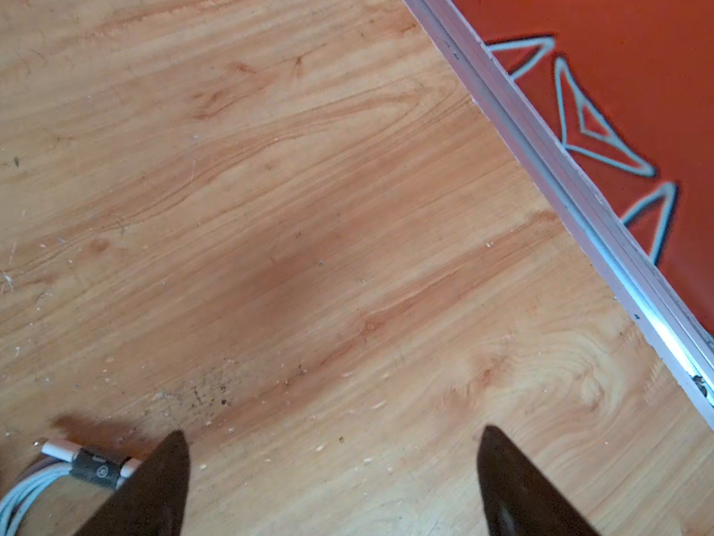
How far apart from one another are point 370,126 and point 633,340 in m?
0.208

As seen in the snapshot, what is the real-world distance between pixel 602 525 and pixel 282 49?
0.330 m

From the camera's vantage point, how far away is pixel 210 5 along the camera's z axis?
26.2 cm

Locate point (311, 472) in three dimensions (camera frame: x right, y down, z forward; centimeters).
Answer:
(-2.4, 9.5, 20.5)

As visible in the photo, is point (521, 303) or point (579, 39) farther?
point (579, 39)

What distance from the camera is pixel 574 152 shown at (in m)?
0.328

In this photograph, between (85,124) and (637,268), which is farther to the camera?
(637,268)

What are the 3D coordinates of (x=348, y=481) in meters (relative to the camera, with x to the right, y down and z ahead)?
(-0.005, 0.100, 0.207)

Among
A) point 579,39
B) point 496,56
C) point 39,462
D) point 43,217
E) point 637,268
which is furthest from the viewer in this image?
point 496,56

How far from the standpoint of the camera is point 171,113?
9.33 inches

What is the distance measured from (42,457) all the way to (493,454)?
8.20 inches

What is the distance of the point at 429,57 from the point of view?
0.280 m

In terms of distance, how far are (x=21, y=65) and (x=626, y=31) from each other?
1.295 ft

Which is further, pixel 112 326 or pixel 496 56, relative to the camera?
pixel 496 56

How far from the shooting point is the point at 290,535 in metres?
0.197

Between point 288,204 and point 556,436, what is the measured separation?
19.7 cm

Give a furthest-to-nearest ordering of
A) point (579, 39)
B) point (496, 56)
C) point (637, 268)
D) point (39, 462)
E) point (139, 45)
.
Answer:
1. point (496, 56)
2. point (637, 268)
3. point (579, 39)
4. point (139, 45)
5. point (39, 462)

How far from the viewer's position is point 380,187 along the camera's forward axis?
249mm

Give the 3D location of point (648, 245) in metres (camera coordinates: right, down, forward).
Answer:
(0.226, -0.018, 0.313)

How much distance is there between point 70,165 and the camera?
0.219 m

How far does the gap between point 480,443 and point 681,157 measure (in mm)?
221

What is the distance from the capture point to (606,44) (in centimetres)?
26.3

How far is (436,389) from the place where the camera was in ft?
0.739
